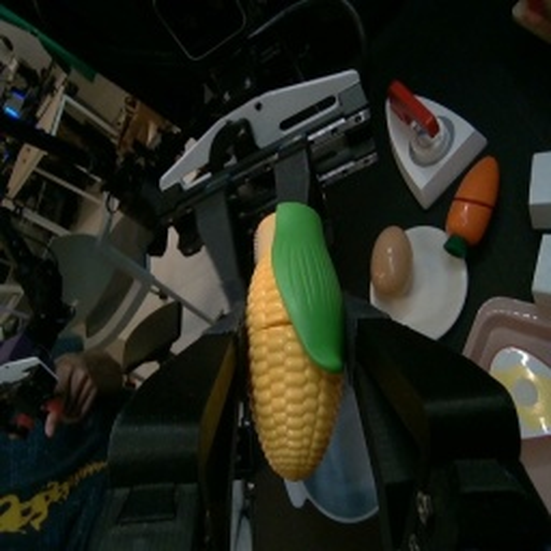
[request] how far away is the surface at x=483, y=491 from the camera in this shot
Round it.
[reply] 7 cm
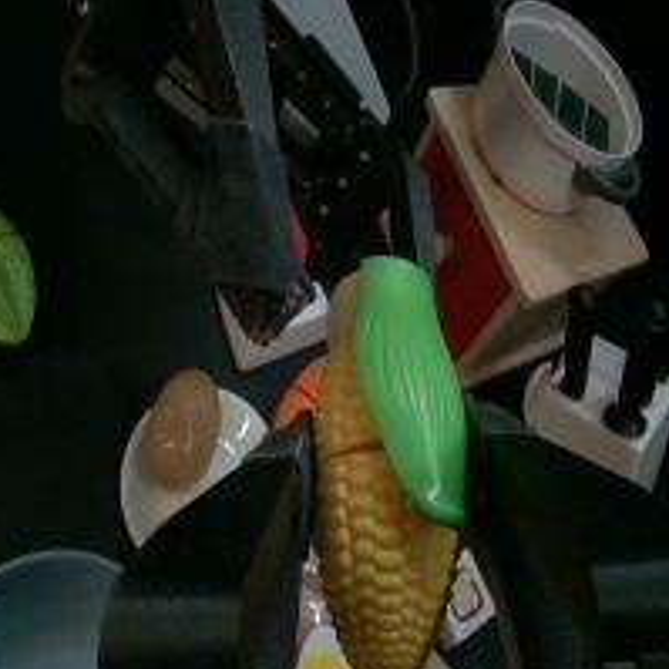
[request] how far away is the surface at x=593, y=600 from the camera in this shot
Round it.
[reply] 7 cm
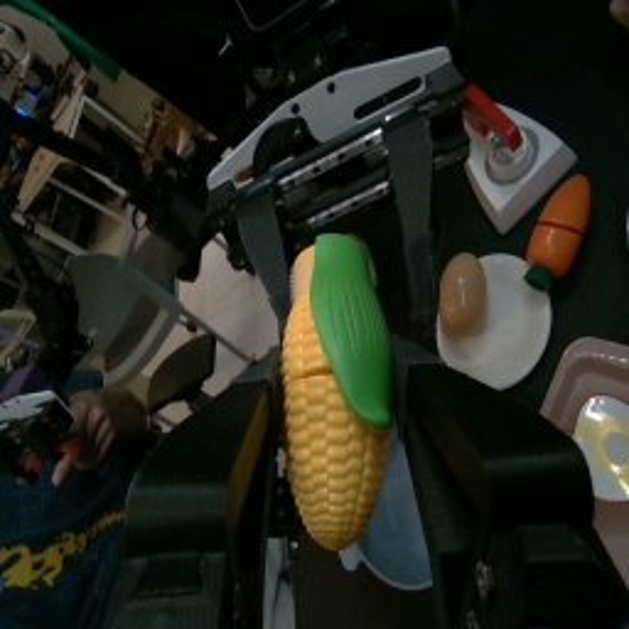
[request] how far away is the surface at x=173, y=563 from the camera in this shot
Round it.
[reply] 7 cm
